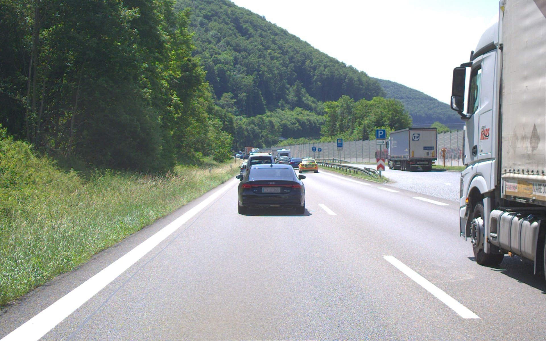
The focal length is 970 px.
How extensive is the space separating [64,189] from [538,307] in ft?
75.8

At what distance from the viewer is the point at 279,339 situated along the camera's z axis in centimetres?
831

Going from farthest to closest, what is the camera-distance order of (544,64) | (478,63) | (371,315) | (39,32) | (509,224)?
(39,32) → (478,63) → (509,224) → (544,64) → (371,315)

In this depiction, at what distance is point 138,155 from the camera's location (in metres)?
46.8

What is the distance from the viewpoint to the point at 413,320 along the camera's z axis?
9182 mm

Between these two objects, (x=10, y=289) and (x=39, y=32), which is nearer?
(x=10, y=289)

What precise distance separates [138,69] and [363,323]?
128 feet

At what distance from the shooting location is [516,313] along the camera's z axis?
978 cm

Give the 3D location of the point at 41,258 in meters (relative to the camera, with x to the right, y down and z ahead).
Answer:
(-3.01, 1.20, 12.82)

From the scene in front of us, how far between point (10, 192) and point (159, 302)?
1469cm

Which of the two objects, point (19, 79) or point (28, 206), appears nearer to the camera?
point (28, 206)

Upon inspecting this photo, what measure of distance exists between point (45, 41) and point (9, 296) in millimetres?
37606

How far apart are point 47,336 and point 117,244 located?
329 inches

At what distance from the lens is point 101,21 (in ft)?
150

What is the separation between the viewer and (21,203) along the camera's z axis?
21912mm

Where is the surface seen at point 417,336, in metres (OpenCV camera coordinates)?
(1.27, 1.46, 8.43)

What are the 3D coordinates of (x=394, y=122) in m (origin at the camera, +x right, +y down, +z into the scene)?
(7.84, -2.85, 61.85)

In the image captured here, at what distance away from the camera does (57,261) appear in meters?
13.0

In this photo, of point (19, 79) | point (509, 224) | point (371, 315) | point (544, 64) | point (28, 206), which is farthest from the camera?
point (19, 79)

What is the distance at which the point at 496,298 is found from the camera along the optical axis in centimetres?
1086

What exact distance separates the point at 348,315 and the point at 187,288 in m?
2.72

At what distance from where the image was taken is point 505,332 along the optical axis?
8.69 m

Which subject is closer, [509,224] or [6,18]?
[509,224]
